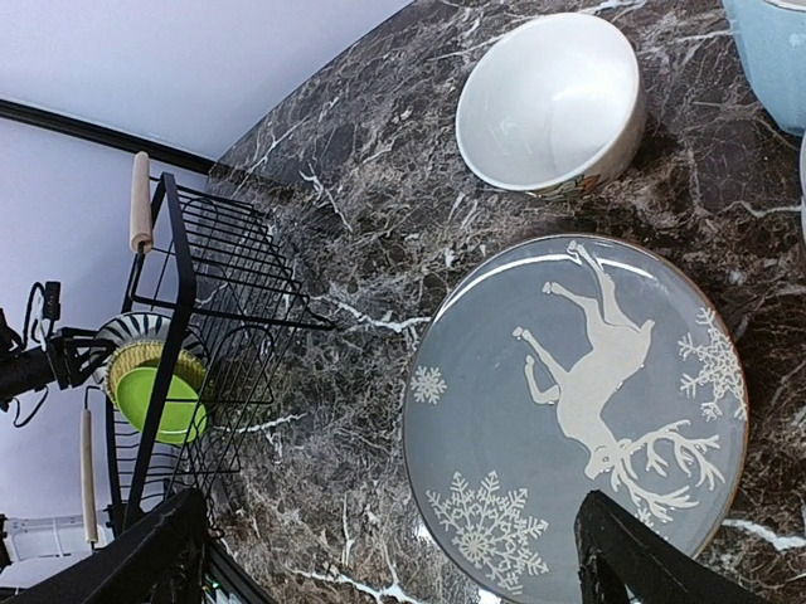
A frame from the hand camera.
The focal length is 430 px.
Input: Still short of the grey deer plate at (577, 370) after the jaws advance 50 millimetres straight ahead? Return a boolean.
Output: true
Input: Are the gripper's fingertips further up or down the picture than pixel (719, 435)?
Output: down
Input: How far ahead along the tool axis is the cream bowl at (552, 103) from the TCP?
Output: 216 millimetres
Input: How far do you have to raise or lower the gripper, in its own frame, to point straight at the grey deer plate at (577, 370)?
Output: down: 41 millimetres
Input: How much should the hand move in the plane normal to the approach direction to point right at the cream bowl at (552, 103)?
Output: right: 103 millimetres, then up: 97 millimetres
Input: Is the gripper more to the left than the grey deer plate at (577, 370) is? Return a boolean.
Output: true
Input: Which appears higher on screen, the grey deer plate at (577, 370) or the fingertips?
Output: the grey deer plate at (577, 370)
